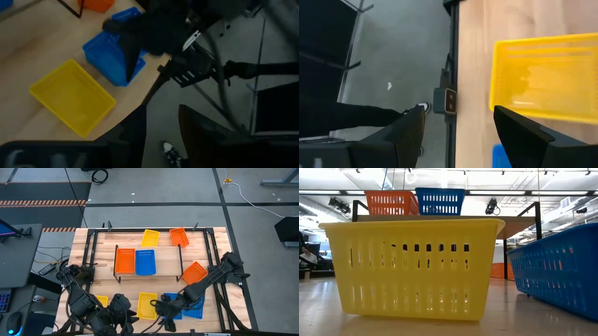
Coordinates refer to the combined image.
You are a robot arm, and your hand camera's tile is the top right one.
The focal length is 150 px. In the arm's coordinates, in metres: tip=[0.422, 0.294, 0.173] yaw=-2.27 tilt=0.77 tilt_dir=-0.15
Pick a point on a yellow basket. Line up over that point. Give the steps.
Yellow basket: at (546, 79)
Spot straight below the gripper: (500, 121)
Error right in the image ≈ 0.079 m
Error up in the image ≈ 0.065 m
Image right, in the arm's axes = (cos(yaw), sin(yaw)) = (cos(-2.27), sin(-2.27)) = (-0.644, -0.765)
Image up, in the arm's axes = (-sin(yaw), cos(yaw)) = (0.765, -0.644)
Move = error right * image right + error up * image up = 0.079 * (-0.644, -0.765) + 0.065 * (0.765, -0.644) = (-0.001, -0.102) m
New position = tip + move = (0.422, 0.294) + (-0.001, -0.102) = (0.421, 0.192) m
Length of the move = sqrt((-0.001)^2 + (-0.102)^2) = 0.102 m
Lined up before the move (within 0.02 m)? 0.102 >= 0.02, so no
